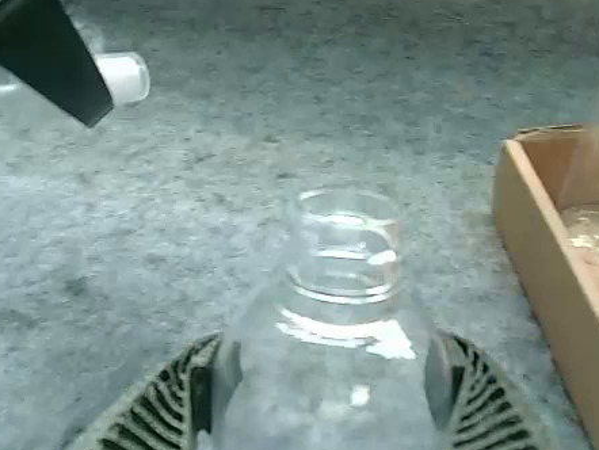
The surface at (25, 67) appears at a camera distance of 0.145 m.
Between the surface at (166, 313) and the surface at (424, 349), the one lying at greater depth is the surface at (166, 313).
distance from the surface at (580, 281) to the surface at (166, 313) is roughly 0.147 m
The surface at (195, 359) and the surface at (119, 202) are 0.174 m apart.
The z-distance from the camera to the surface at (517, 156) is 0.228 m.
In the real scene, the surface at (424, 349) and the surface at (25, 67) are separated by 0.110 m, point to point.
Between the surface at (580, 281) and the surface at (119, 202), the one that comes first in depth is the surface at (580, 281).
